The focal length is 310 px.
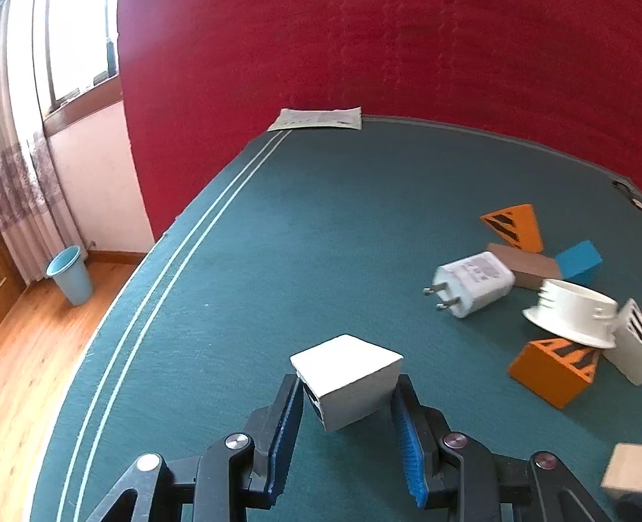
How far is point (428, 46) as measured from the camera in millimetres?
436

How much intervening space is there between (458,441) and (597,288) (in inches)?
8.74

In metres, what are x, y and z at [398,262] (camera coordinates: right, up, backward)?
(0.053, -0.001, -0.207)

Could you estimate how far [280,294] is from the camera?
189 millimetres

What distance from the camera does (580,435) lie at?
0.319 ft

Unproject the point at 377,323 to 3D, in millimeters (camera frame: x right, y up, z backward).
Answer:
(32, -35, -168)

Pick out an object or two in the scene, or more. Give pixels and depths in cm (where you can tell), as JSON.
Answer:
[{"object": "orange striped block", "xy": [552, 371], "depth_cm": 11.0}, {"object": "orange wedge", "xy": [512, 224], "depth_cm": 21.1}, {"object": "green table", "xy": [298, 232], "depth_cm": 23.9}, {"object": "blue bin", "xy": [69, 274]}, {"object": "blue block", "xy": [578, 261], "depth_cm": 18.1}, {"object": "white round lid", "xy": [572, 309], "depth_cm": 11.8}]

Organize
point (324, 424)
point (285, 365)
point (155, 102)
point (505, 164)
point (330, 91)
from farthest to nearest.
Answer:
point (155, 102), point (330, 91), point (505, 164), point (285, 365), point (324, 424)

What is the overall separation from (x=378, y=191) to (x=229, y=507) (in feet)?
0.907

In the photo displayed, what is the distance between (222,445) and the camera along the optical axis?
7.1cm

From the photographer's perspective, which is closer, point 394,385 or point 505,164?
point 394,385

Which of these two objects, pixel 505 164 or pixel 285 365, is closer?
pixel 285 365

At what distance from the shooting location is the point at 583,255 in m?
0.180

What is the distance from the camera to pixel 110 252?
4.831 feet

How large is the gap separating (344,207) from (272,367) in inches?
6.30

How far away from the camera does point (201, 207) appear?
0.284 metres

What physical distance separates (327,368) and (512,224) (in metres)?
0.203

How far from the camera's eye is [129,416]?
12.7 cm
